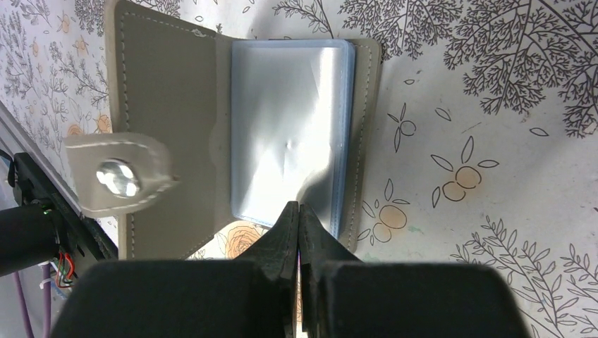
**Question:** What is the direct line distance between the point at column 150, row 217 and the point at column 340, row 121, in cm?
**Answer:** 8.6 centimeters

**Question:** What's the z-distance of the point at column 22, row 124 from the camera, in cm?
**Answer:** 34.3 centimeters

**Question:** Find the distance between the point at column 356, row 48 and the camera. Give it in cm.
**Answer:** 13.2 centimeters

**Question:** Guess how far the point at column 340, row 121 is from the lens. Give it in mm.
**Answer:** 132 millimeters

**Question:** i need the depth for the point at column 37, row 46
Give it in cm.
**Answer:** 29.0 centimeters

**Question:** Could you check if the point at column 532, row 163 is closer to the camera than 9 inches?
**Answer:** yep

